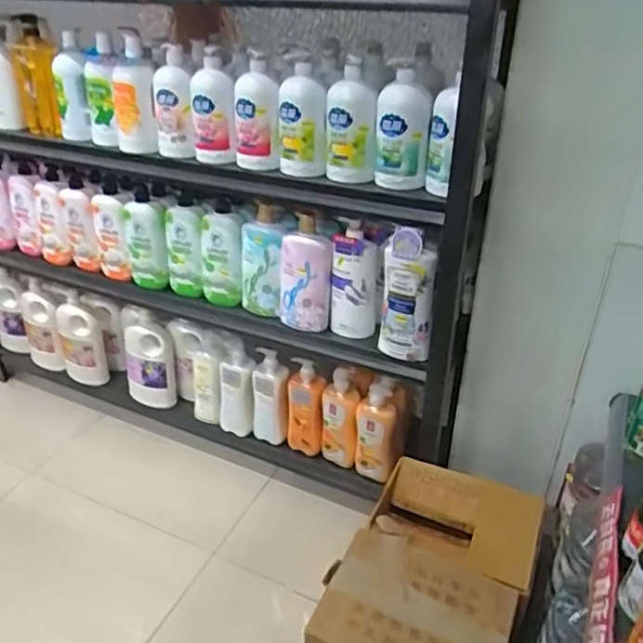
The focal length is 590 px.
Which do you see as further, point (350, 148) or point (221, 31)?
point (221, 31)

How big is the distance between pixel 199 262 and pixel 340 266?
34.4 cm

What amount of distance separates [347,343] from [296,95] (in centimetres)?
49.2

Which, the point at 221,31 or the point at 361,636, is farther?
the point at 221,31

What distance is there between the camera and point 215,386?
4.859 feet

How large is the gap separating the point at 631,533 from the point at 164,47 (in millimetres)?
1194

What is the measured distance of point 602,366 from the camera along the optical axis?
1225 millimetres

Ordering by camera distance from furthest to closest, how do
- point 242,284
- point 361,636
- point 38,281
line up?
1. point 38,281
2. point 242,284
3. point 361,636

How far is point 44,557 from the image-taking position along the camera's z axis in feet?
4.48

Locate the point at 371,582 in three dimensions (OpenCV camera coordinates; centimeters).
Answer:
(8.5, 44.4, 101.2)

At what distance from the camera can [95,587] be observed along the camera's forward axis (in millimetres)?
1324

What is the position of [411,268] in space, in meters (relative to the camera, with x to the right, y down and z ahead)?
(0.159, -0.095, 1.052)

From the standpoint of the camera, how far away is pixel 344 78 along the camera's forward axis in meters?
1.06

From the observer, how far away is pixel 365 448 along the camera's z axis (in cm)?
133.6

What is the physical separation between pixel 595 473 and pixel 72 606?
1.11 m

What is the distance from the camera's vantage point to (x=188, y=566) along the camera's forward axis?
136.1 cm

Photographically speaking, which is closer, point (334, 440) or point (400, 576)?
point (400, 576)

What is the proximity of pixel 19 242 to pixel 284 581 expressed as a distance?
1072 mm

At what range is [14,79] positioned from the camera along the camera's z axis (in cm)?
135.4

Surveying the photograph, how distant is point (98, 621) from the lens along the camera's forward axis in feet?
4.16

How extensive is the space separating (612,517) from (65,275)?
1.32 meters

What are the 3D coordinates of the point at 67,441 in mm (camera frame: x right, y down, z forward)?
(-716, 339, 1674)

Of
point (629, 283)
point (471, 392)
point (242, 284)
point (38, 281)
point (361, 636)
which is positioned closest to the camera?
point (361, 636)
